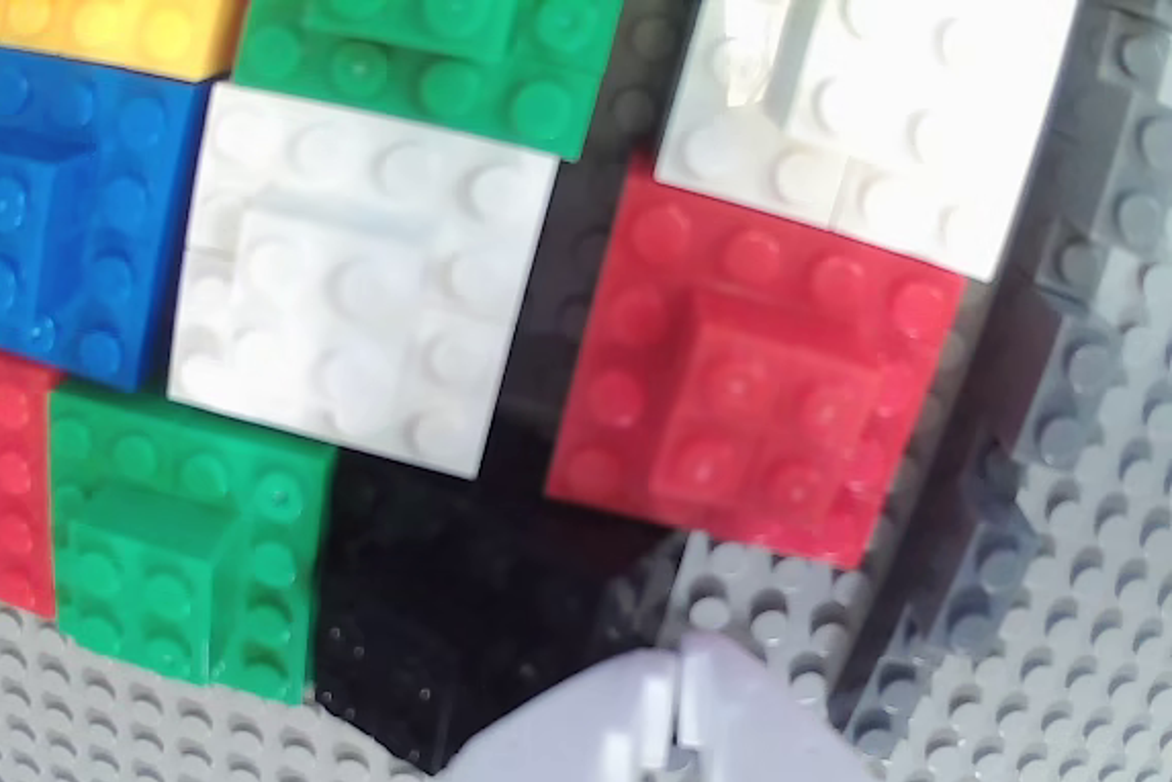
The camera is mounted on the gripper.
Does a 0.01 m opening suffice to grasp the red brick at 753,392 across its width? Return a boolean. False
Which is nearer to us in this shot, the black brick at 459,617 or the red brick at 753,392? The red brick.
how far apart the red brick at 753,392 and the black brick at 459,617 Around 4.0 cm.
